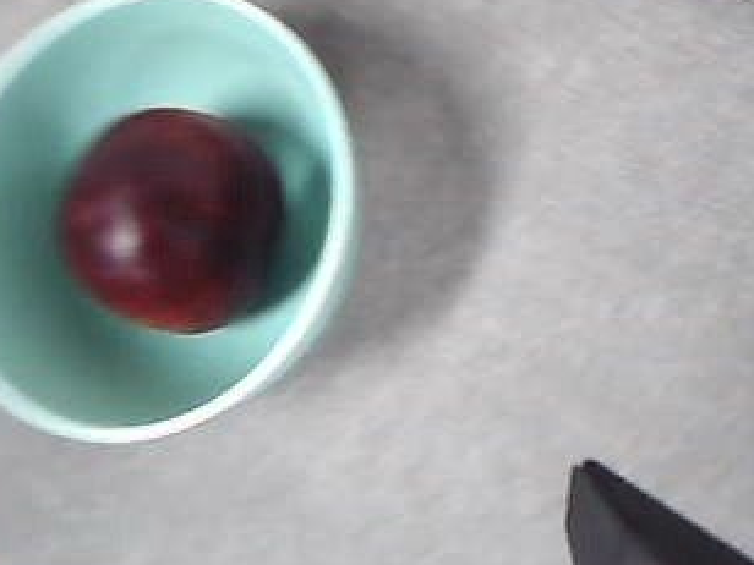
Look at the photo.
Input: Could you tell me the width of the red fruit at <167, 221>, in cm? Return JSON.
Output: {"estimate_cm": 5.7}
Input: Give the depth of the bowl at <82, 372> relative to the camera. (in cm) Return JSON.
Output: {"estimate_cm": 30.7}
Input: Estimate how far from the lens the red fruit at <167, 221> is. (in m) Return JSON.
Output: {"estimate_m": 0.277}
